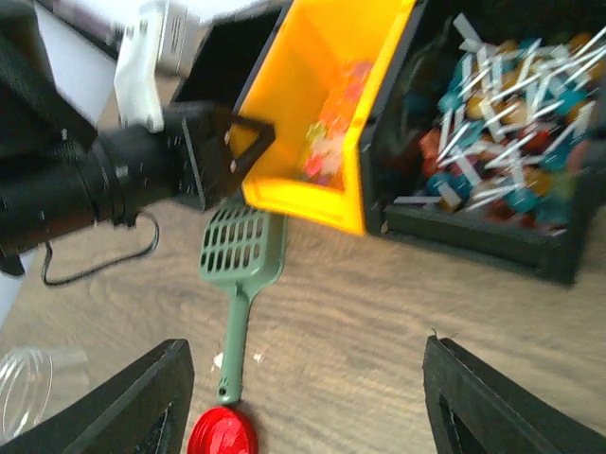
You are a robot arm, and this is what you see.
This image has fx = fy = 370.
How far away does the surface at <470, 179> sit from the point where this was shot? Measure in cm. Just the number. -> 24
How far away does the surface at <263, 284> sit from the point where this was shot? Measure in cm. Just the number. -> 33
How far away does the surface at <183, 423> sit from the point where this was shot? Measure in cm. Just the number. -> 9
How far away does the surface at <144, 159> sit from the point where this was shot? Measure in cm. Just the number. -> 23
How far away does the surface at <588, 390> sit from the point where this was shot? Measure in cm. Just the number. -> 19
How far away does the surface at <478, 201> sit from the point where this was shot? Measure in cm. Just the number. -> 23
